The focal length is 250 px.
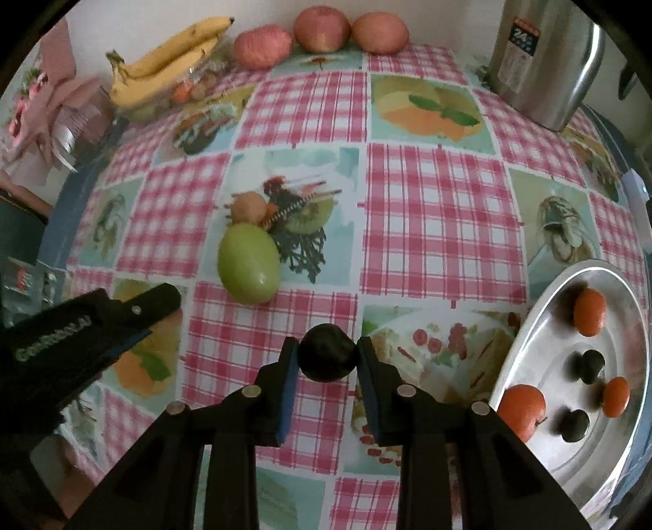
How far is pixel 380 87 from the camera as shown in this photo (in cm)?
19.4

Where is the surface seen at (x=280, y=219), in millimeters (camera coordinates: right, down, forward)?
(-32, -44, 176)

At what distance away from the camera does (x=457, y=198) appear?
0.517ft

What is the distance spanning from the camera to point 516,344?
10.1cm

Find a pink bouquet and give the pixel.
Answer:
[49,106]

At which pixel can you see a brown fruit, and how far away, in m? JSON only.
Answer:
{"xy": [246, 208], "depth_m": 0.160}

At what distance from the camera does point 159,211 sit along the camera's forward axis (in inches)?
7.92

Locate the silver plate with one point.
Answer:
(542, 326)

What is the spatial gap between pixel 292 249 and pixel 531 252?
179 mm

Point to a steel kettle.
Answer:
(546, 61)

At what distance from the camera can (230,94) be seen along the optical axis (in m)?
0.232

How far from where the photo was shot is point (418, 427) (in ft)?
0.198

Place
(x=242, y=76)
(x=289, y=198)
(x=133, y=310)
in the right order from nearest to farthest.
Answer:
(x=133, y=310) < (x=289, y=198) < (x=242, y=76)

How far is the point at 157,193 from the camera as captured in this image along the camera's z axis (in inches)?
8.19

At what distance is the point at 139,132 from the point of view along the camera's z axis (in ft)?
0.845

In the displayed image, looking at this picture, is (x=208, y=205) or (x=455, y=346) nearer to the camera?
(x=455, y=346)

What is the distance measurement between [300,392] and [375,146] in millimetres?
189

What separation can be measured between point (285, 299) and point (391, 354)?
0.075 metres

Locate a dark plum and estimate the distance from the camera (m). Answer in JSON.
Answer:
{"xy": [328, 352], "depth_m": 0.110}

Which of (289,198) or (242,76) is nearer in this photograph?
(289,198)

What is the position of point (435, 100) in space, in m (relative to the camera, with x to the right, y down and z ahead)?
(0.109, -0.177, 0.182)

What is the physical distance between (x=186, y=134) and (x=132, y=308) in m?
0.234

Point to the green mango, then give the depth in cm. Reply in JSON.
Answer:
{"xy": [248, 268], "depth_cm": 13.4}
